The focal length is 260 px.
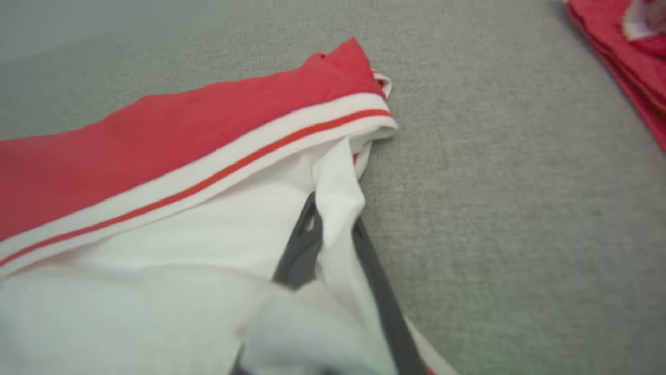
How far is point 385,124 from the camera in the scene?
9.7cm

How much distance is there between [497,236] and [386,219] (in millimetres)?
35

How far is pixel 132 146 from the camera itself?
4.59 inches

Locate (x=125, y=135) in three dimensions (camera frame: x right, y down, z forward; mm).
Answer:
(-101, -24, 122)

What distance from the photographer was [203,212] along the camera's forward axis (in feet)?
0.313

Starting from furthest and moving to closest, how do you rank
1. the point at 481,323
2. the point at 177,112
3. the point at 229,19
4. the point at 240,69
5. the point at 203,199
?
the point at 229,19 > the point at 240,69 > the point at 177,112 > the point at 203,199 > the point at 481,323

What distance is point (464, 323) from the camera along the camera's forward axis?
2.81 inches

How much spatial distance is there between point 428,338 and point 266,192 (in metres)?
0.070

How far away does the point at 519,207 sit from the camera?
85 millimetres

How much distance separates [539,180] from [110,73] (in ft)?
0.934

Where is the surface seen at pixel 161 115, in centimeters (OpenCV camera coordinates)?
(-8.4, -3.3, 12.3)

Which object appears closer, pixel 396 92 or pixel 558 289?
pixel 558 289

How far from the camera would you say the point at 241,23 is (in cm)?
20.1

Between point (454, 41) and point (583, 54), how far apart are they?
6.1 cm

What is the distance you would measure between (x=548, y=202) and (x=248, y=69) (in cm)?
16.3

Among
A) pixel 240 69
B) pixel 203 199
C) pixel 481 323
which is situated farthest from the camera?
pixel 240 69

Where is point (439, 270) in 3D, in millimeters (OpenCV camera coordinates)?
(33, 27, 79)

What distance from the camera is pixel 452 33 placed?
14.3cm

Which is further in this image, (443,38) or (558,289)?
(443,38)

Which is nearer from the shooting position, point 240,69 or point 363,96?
point 363,96

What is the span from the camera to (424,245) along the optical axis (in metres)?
0.084

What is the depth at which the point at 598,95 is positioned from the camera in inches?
4.10
